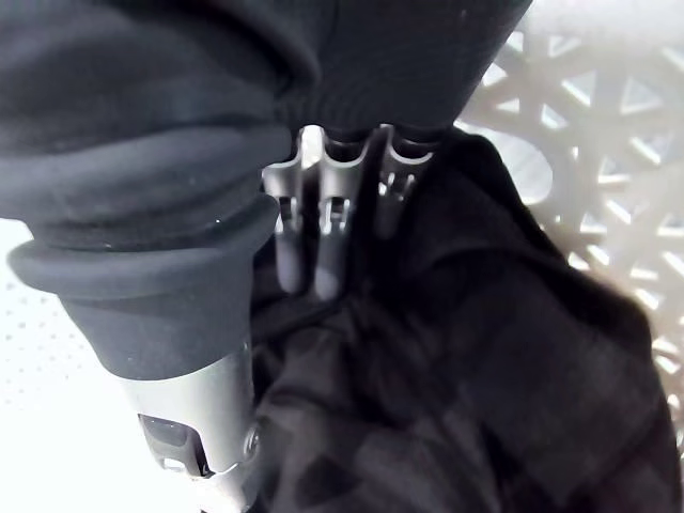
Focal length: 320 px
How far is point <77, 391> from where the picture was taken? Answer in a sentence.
The camera is 18.7cm from point <77, 391>.
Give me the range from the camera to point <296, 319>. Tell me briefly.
Maybe 14.7cm.
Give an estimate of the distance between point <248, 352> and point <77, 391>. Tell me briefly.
roughly 17.6cm
